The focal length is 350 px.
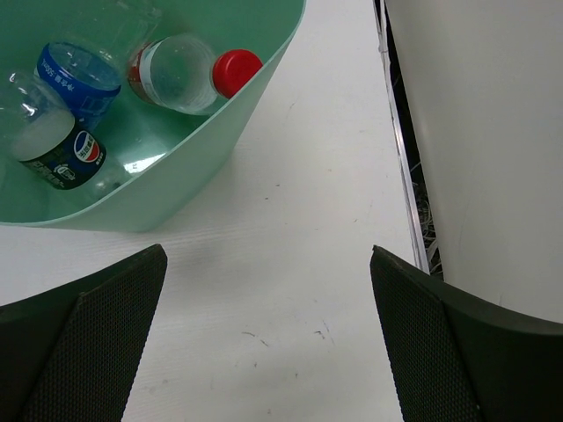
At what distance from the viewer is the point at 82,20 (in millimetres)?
287

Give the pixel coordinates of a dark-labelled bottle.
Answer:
[53,149]

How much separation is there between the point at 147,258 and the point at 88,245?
28.7 centimetres

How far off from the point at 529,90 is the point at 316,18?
0.909 ft

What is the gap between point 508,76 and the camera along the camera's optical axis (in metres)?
0.371

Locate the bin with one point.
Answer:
(177, 188)

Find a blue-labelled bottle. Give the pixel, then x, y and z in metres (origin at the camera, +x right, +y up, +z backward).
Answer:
[80,72], at (-0.165, 0.118, -0.279)

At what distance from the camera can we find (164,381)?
37.4 cm

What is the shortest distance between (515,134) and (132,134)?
0.426 metres

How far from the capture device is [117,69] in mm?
309

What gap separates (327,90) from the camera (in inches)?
18.10

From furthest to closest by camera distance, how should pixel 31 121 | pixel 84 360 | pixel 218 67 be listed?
pixel 31 121 > pixel 218 67 > pixel 84 360

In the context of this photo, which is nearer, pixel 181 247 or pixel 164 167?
pixel 164 167

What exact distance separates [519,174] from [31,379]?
0.445 m

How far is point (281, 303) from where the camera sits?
0.414m

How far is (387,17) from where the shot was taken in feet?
1.760

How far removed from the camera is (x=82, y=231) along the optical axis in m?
0.368

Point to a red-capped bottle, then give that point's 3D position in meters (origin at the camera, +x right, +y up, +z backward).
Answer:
[189, 74], at (-0.072, 0.111, -0.269)

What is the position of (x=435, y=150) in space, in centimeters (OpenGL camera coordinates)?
(22.1, 9.4, -49.4)

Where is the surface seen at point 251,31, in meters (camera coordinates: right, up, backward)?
(-0.022, 0.133, -0.246)

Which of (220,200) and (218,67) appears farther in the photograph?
(220,200)
